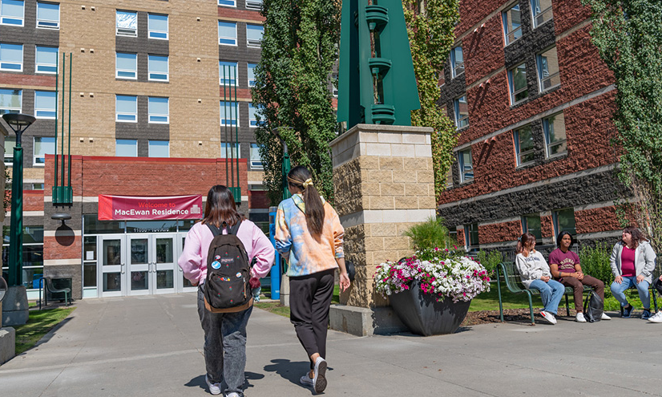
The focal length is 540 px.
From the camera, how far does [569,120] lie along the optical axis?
20.1 meters

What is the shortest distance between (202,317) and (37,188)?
98.1 ft

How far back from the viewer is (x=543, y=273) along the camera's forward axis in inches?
337

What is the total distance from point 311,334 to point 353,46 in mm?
5743

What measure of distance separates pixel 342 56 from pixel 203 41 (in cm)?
2569

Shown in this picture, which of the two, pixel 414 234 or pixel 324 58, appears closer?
pixel 414 234

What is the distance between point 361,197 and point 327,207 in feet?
9.78

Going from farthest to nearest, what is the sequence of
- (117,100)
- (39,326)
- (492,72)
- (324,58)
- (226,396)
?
(117,100)
(492,72)
(324,58)
(39,326)
(226,396)

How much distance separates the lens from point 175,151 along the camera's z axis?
3161 centimetres

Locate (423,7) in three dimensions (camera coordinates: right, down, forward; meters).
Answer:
(2.72, -5.60, 15.69)

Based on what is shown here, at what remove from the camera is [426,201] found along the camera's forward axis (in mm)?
8324

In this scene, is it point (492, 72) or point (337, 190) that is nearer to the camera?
point (337, 190)

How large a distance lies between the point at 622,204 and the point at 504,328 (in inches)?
335

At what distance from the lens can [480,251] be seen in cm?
2407

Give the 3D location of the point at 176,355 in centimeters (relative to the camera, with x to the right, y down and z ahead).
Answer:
(-198, 202, 708)

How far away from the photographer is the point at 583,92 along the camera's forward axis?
19.4m

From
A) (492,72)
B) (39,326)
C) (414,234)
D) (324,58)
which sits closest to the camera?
(414,234)

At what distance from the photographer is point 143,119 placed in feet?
102

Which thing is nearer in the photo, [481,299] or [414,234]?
[414,234]

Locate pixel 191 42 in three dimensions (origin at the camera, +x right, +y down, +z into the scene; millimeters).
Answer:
(-8256, -9303, 32392)

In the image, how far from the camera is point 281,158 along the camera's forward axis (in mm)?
20757

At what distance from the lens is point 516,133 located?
23395mm

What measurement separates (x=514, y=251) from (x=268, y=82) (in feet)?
41.7
